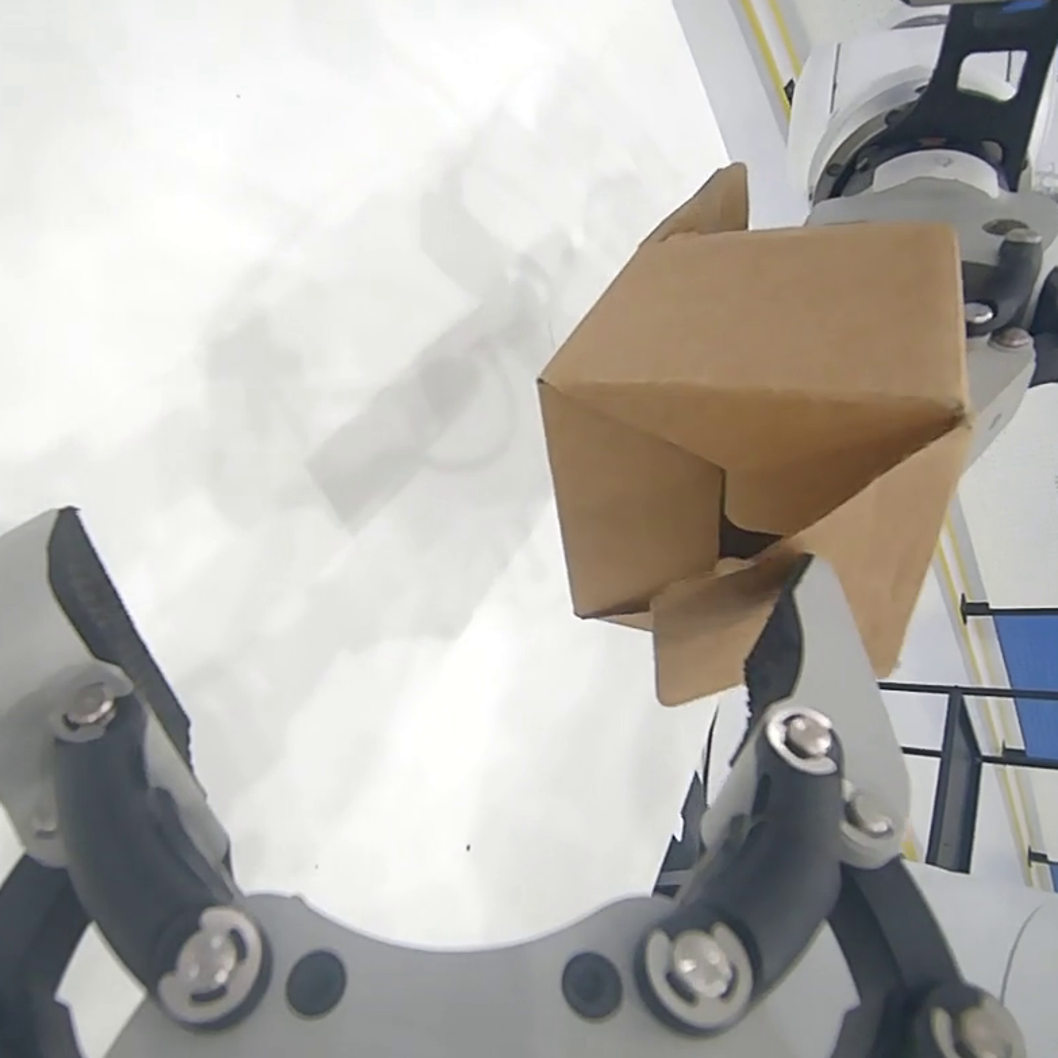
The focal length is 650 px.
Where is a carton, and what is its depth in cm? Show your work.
Pixel: (754, 400)
Opposite edges: (549, 457), (967, 397)
Span in the image = √((967 − 549)² + (457 − 397)²) = 422 px
Physical span ≈ 8.2 cm
Distance from the camera = focal length × physical span / span in the image = 650 × 8.2 / 422 = 12.6 cm
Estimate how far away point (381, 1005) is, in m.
0.053
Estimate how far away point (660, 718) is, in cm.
41.9
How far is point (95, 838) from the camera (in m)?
0.067
